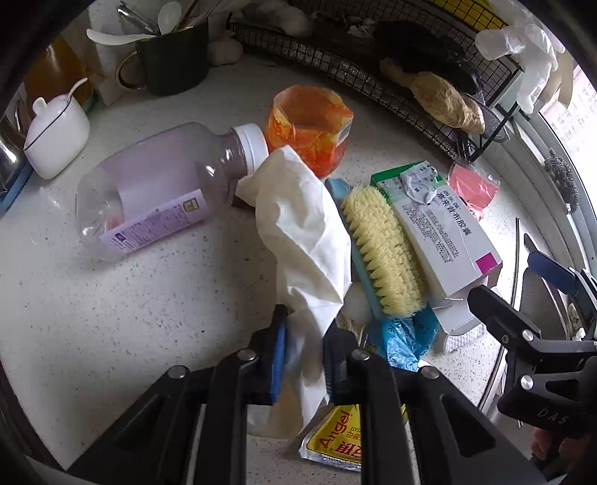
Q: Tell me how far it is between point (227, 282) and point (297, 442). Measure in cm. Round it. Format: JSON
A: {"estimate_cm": 12}
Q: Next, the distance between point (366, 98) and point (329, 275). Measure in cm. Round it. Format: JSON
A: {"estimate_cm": 26}
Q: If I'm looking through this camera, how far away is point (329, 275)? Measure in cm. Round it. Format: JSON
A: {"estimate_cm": 10}
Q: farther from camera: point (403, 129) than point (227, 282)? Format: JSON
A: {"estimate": true}
